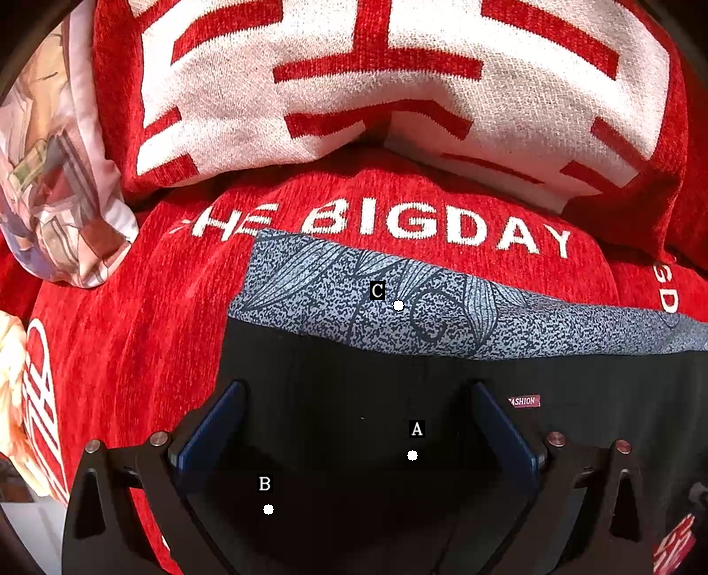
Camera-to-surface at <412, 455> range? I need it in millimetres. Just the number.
107

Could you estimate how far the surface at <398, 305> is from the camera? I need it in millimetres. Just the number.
118

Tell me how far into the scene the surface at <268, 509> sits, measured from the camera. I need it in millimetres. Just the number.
93

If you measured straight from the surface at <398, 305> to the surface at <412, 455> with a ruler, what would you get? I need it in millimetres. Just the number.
69

